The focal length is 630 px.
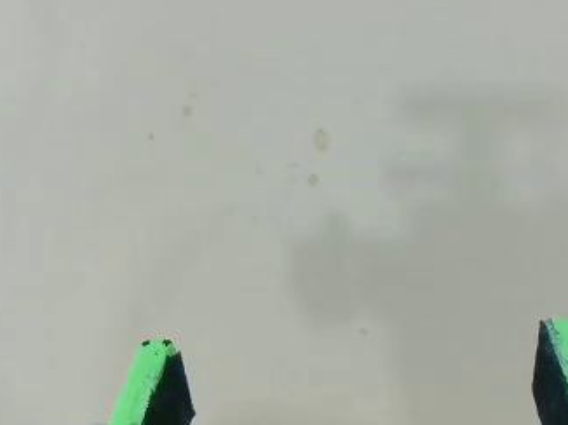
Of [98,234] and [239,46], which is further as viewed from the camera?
[98,234]

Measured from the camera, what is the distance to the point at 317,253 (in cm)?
35.2

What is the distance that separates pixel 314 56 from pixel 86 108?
140 millimetres

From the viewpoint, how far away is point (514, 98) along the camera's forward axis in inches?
12.78

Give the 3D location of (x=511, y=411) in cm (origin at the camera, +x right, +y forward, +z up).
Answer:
(13.2, 34.4, -11.9)

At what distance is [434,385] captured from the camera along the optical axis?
0.349 meters

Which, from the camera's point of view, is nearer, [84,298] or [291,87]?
[291,87]

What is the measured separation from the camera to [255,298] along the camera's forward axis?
0.360 metres

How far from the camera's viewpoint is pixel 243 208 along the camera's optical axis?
35.6 centimetres

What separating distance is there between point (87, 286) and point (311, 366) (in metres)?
0.144

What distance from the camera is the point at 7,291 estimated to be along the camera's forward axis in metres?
0.388

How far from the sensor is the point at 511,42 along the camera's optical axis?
0.322m

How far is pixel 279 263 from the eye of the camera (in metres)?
0.356

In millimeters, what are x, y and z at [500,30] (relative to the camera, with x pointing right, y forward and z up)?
(118, 322, 100)

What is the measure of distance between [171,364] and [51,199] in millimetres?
276

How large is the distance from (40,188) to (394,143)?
0.217m

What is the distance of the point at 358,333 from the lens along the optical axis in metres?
0.353

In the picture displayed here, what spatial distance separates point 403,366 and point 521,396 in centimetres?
7.4

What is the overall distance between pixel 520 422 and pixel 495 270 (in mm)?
96

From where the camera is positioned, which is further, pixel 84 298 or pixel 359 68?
pixel 84 298

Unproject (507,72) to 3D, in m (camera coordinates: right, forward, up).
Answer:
(0.121, 0.324, 0.077)
